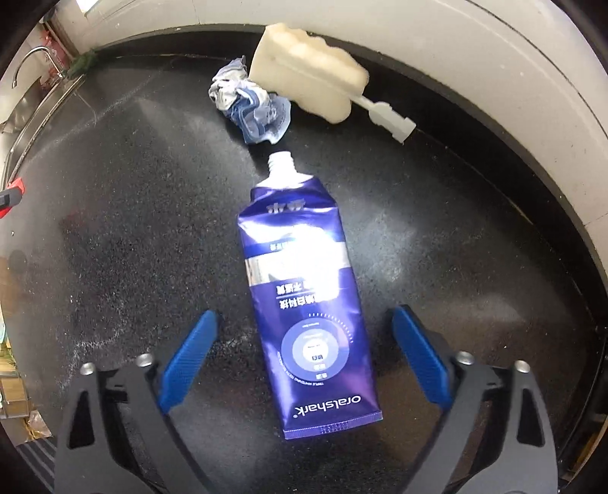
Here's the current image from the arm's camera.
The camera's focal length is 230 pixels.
Which of the spot at pixel (129, 133) and the spot at pixel (231, 111) is at the front, depth-wise?
(1) the spot at pixel (129, 133)
(2) the spot at pixel (231, 111)
Answer: (2)
Which of the spot at pixel (220, 121) and the spot at pixel (327, 444) is at the front, depth-wise?
(1) the spot at pixel (327, 444)
(2) the spot at pixel (220, 121)
Answer: (1)
please estimate depth for the spot at pixel (420, 219)
(1) 30.6 cm
(2) 12.9 cm
(3) 19.9 cm
(4) 46.9 cm
Answer: (2)
Depth estimate for the spot at pixel (391, 99), please.
(1) 13.9 cm
(2) 7.9 cm
(3) 4.5 cm
Answer: (1)
For this image, is the spot at pixel (186, 198) less than 30 cm away from the camera?
(1) No
(2) Yes
Answer: (2)
